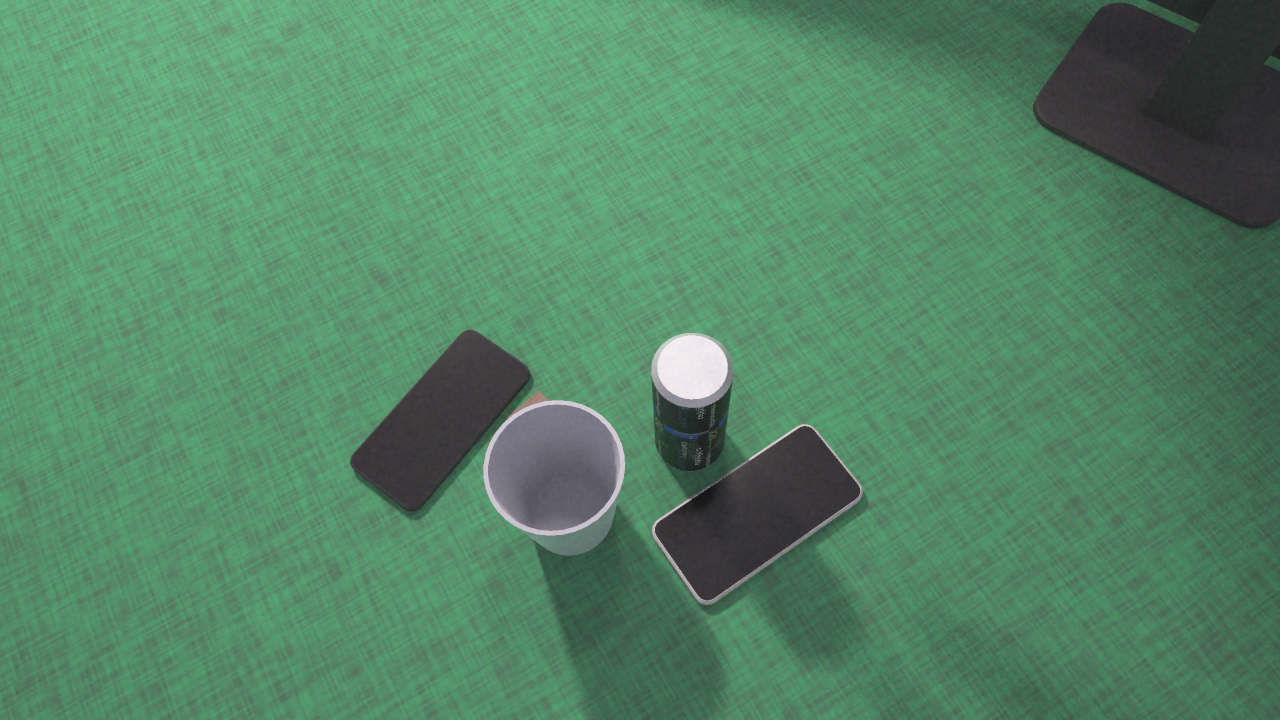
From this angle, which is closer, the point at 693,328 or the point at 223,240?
the point at 693,328

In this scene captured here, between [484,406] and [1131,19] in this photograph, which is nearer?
[484,406]

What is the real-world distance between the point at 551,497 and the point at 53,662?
369mm

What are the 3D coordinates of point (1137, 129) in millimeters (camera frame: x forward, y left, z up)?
(832, -431, 200)

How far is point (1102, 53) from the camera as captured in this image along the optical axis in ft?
2.852

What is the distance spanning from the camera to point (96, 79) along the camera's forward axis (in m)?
0.909

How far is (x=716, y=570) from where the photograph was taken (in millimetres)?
684

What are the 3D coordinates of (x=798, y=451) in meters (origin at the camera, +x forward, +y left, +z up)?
(0.720, -0.119, -0.069)

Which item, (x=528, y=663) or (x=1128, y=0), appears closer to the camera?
(x=528, y=663)

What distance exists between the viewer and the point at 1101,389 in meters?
0.742

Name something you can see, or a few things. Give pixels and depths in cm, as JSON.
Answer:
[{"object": "phone", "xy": [440, 420], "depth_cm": 74.0}, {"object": "can", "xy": [691, 400], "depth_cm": 60.5}]

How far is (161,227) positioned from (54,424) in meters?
0.189

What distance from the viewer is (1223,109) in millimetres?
787

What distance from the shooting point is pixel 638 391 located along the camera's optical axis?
2.473 ft

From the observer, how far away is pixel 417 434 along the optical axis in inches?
28.96

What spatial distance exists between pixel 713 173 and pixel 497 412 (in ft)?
0.936

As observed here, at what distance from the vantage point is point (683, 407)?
23.93 inches

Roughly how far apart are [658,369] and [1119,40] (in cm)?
58.1
